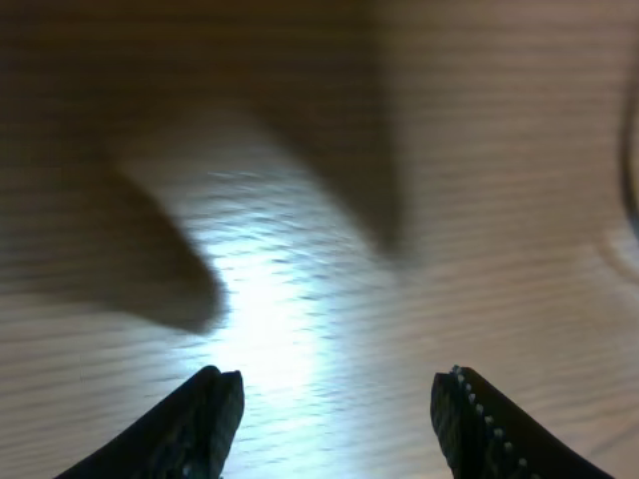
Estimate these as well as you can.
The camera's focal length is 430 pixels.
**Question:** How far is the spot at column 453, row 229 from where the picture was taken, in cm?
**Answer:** 11.3 centimeters

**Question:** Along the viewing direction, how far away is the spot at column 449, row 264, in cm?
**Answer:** 11.8 centimeters

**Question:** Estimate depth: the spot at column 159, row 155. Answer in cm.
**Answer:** 8.5 centimeters

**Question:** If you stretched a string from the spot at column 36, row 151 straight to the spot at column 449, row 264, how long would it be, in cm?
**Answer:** 9.8 centimeters

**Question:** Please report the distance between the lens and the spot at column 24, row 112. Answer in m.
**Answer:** 0.076 meters

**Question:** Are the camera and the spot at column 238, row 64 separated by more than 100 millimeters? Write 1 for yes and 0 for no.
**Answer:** 0

